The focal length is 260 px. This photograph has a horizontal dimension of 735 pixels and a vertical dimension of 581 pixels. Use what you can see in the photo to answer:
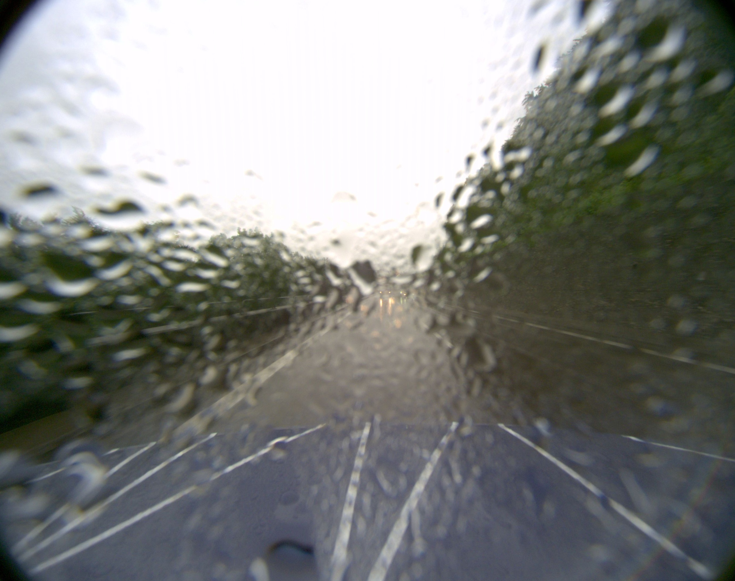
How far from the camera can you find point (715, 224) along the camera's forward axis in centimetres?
622

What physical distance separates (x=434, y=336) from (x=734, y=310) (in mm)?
6562

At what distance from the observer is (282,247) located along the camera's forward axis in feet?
104

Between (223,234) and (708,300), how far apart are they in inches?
1451

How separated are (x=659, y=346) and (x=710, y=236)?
294 cm

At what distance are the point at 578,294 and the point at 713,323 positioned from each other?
162 inches

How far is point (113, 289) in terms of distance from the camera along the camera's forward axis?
1693 centimetres

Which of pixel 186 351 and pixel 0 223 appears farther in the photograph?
pixel 0 223

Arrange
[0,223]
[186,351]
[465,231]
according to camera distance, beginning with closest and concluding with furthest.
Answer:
[186,351]
[0,223]
[465,231]

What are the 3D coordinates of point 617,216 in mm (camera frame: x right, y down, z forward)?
(8751, -2715, 9079)

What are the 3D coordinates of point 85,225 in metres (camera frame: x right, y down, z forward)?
(-24.21, -5.82, 22.05)

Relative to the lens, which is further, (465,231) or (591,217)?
(465,231)

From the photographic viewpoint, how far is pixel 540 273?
12731 mm

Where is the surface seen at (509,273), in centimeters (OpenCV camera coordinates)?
(863, -123, 1582)

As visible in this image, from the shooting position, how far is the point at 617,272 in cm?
845

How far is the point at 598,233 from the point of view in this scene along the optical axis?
31.9 ft

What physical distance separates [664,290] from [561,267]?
4531 mm

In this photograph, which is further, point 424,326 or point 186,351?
point 424,326

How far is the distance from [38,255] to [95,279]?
658cm

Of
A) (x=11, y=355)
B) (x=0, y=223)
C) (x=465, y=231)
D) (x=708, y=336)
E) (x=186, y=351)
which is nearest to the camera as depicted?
(x=186, y=351)

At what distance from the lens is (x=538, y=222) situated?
2110 cm

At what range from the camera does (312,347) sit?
758cm

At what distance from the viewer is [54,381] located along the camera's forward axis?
2919 mm
